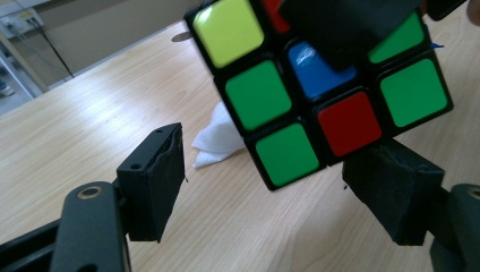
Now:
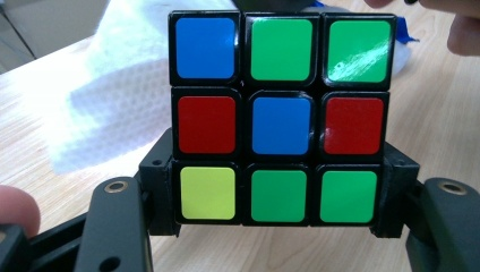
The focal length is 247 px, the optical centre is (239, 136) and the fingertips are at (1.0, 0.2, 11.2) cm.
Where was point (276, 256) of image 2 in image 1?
[299, 262]
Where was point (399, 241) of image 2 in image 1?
[421, 249]
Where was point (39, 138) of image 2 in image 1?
[80, 151]
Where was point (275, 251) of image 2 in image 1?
[298, 256]
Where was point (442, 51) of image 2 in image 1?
[468, 54]
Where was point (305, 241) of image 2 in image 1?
[326, 248]
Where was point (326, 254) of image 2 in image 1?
[347, 261]
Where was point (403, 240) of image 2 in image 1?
[426, 248]
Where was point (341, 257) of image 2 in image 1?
[362, 264]
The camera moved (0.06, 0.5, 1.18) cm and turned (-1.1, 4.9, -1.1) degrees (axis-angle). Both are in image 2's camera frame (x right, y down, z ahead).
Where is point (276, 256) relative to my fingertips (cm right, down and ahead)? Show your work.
Same point in image 1: (299, 262)
Lens distortion: small
Corrected for the turn = (299, 262) rotated by (1.1, -4.9, 1.1) degrees = (274, 255)
Shift in x = 274 - 276 = -2 px, too small to triangulate
Depth ≈ 13.4 cm
Right of the camera = (x - centre x) × depth / focal length = (276 - 239) × 13.4 / 247 = 2.0 cm
Down from the camera = (y - centre y) × depth / focal length = (256 - 136) × 13.4 / 247 = 6.5 cm
Offset = (right, down, depth) - fingertips = (2.0, 6.5, 13.4) - (1.0, 0.2, 11.2) = (1.0, 6.3, 2.2) cm
Would closing now pinch that exact spot? no
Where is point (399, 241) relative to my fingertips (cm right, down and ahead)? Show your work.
Same point in image 1: (421, 249)
Lens distortion: small
Corrected for the turn = (421, 249) rotated by (1.1, -4.9, 1.1) degrees = (387, 240)
Shift in x = 387 - 399 = -12 px
Pixels from centre = 387 - 239 = 148 px
Depth = (focal length × move right - pixels from centre × move ahead) / shift = (247 × 0.06 - 148 × 1.18) / (-12) = (14.82 - 174.64) / (-12) = -159.82 / (-12) = 13.3 cm
Right of the camera ≈ 8.7 cm
Down from the camera ≈ 5.8 cm
Offset = (right, down, depth) - fingertips = (8.7, 5.8, 13.3) - (1.0, 0.2, 11.2) = (7.7, 5.6, 2.1) cm
Would closing now pinch that exact spot? no
